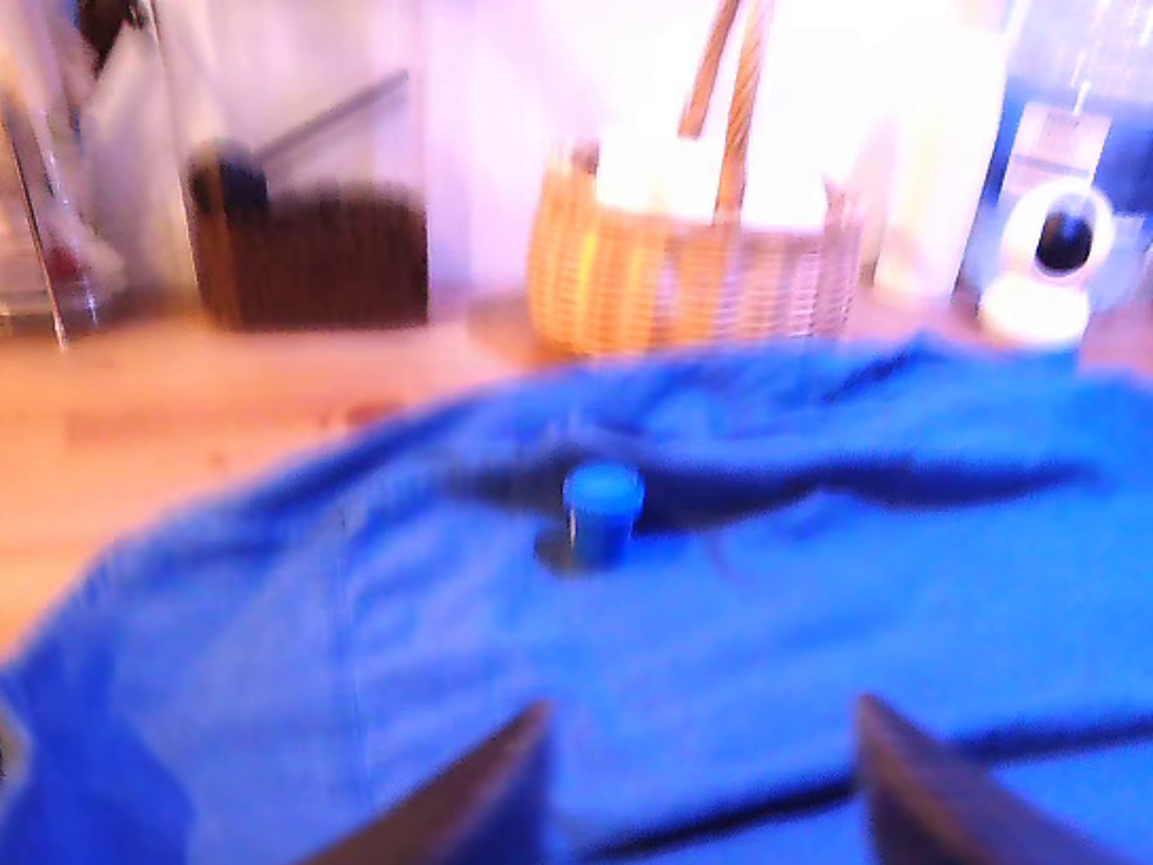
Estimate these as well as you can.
Work out how long the capsule is. In centimeters, please. Number only.
Answer: 4.9
Jaw opening for the capsule? In centimeters, please. Number only.
Answer: 3.4
How far away from the viewer does the capsule sit? In centimeters, please. Number only.
Answer: 41.9
